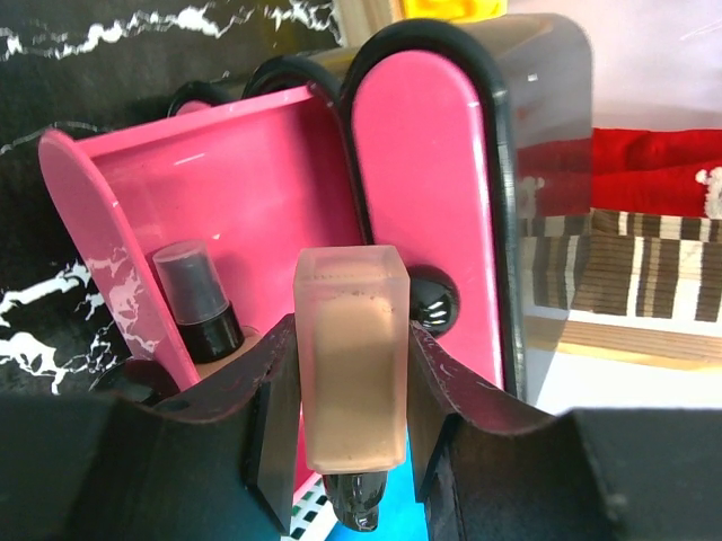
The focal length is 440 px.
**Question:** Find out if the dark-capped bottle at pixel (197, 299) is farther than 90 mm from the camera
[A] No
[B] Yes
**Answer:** [B]

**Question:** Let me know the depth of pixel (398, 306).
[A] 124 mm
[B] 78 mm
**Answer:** [A]

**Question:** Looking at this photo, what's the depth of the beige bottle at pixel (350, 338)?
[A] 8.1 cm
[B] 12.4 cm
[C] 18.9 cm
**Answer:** [B]

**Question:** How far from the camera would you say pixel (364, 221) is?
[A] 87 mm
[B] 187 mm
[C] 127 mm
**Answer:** [B]

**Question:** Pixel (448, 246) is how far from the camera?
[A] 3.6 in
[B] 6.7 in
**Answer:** [B]

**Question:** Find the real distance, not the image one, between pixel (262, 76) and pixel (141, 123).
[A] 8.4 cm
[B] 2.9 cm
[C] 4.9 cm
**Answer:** [A]

